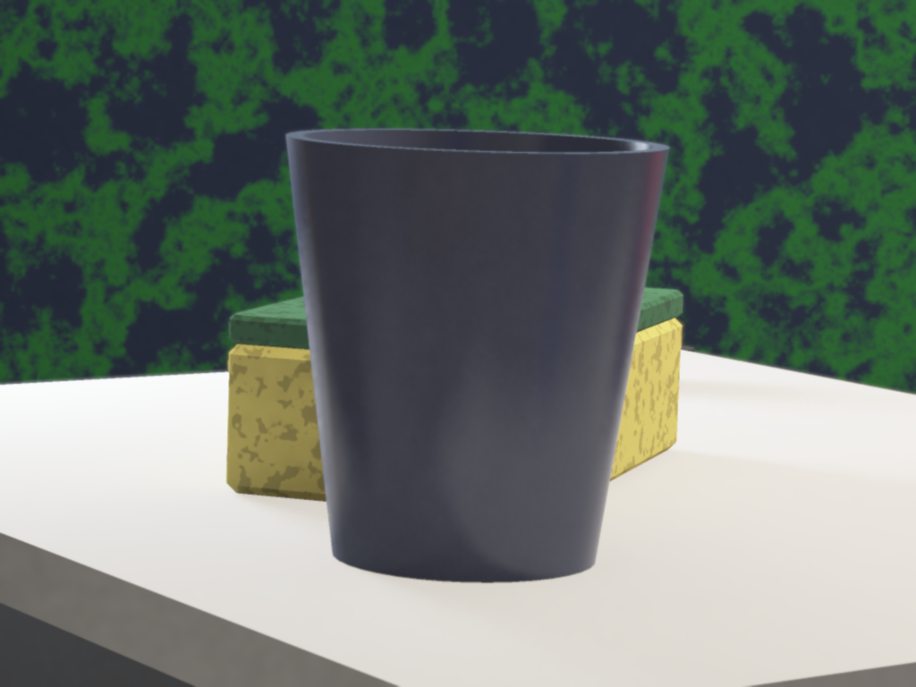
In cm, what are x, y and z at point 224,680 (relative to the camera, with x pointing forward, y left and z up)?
(48.7, 3.9, -5.5)

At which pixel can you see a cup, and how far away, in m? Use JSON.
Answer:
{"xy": [470, 340], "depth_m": 0.510}

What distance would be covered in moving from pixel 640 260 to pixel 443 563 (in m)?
0.06

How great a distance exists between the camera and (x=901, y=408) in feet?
2.48

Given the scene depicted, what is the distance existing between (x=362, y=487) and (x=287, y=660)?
6.1cm

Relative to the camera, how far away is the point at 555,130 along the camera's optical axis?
4358mm

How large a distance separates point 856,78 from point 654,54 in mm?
296

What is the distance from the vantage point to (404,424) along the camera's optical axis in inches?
20.33

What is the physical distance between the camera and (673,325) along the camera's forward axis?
668 mm

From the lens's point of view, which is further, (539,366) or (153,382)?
(153,382)

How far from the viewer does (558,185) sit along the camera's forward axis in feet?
1.66

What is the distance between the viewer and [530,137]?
566 mm

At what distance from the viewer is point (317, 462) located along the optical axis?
0.59 metres

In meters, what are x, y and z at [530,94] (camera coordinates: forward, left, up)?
(4.362, -0.107, 0.367)

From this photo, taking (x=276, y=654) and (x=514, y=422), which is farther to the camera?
(x=514, y=422)

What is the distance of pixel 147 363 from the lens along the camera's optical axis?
456.5 centimetres

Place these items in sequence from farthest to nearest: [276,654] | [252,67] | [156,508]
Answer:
[252,67], [156,508], [276,654]

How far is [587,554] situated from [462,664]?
0.08 meters
